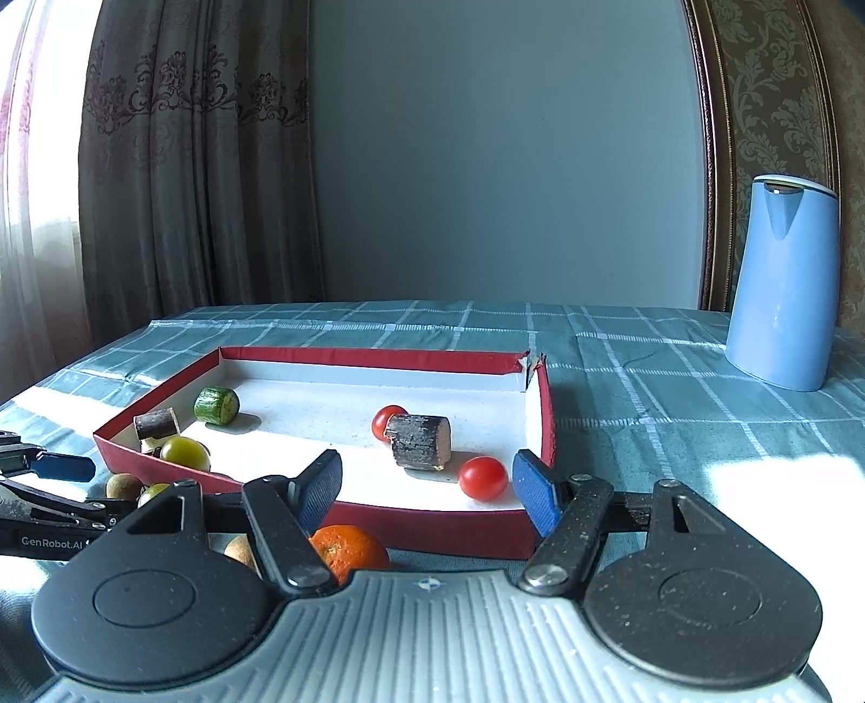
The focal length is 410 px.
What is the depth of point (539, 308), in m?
0.62
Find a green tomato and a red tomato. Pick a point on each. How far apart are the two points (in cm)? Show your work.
Green tomato: at (187, 452), depth ~ 22.6 cm
Red tomato: at (485, 479), depth ~ 21.7 cm
Gap across the image ~ 18.8 cm
Depth gap = 22.6 - 21.7 = 0.9 cm
Distance = sqrt(gap across the image**2 + depth gap**2) = sqrt(18.8**2 + 0.9**2) = 18.8 cm
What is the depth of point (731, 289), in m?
0.77
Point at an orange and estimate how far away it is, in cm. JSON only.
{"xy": [346, 548], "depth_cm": 15.8}
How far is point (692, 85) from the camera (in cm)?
67.7
